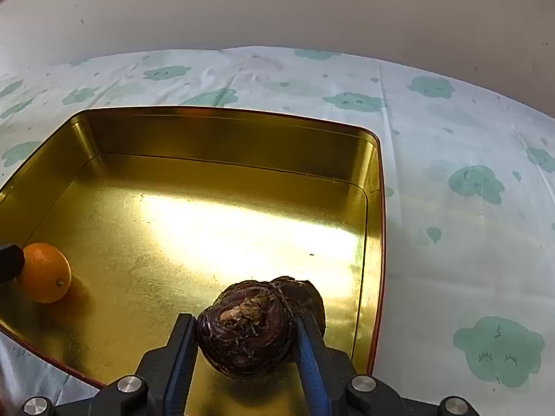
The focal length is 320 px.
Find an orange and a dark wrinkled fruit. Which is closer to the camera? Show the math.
Orange: at (45, 279), depth ≈ 15.6 cm
Dark wrinkled fruit: at (247, 330), depth ≈ 10.7 cm
Depths: 10.7 < 15.6
Closer to the camera: dark wrinkled fruit
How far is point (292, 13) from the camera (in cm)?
43.9
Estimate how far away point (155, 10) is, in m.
0.488
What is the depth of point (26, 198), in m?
0.201
